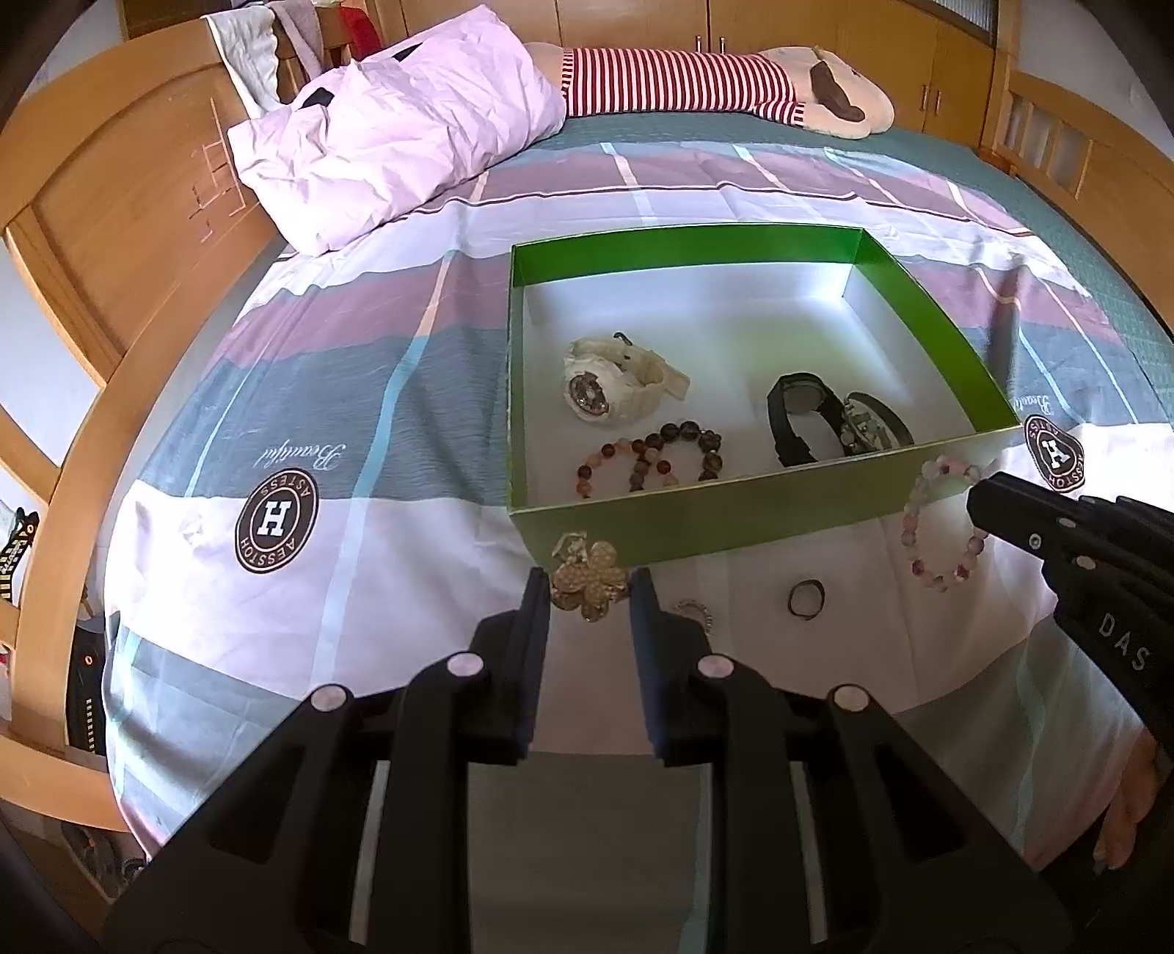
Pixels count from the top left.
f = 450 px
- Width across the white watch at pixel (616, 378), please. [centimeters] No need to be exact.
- Maybe 7 cm.
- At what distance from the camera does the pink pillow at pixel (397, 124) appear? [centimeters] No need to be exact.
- Close to 44 cm.
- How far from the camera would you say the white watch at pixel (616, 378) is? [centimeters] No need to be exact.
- Estimated at 25 cm.
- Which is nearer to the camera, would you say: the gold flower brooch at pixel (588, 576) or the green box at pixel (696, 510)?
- The gold flower brooch is nearer.
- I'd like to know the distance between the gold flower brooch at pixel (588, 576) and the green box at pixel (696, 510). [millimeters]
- Best guess: 69 mm.
